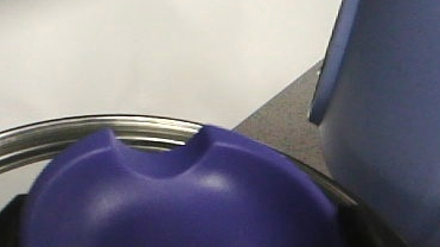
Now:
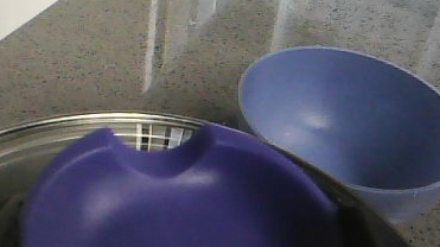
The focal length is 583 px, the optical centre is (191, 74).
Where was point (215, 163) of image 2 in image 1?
moved
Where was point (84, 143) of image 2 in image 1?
on the gripper
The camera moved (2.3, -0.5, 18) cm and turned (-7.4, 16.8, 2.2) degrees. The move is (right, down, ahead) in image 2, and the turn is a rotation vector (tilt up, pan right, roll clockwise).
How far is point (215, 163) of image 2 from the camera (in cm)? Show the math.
Same point in image 1: it moved, so can't triangulate
Estimated depth: about 10.8 cm
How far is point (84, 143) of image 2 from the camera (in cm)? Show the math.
Same point in image 1: it moves with the camera, so can't triangulate
Estimated depth: about 10.7 cm
